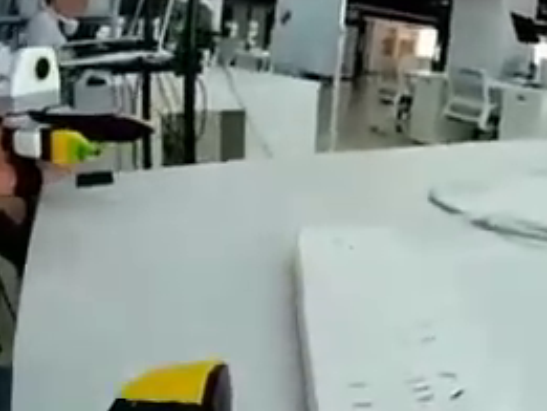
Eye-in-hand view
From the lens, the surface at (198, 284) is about 317 millimetres away.
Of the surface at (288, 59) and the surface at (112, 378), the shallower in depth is the surface at (112, 378).
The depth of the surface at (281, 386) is 217 millimetres.
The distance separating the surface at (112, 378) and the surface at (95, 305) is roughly 78 millimetres.
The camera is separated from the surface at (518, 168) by 651 millimetres.
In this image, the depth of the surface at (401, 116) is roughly 4713 millimetres.
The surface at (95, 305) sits 284 millimetres from the camera.
